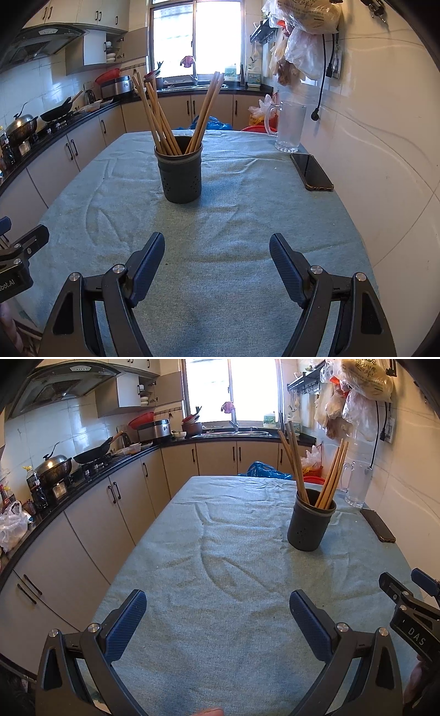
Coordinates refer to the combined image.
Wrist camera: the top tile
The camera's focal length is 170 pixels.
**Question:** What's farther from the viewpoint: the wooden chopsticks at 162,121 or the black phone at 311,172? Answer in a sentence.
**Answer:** Of the wooden chopsticks at 162,121 and the black phone at 311,172, the more remote from the camera is the black phone.

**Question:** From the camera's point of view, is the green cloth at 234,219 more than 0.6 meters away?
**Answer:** No

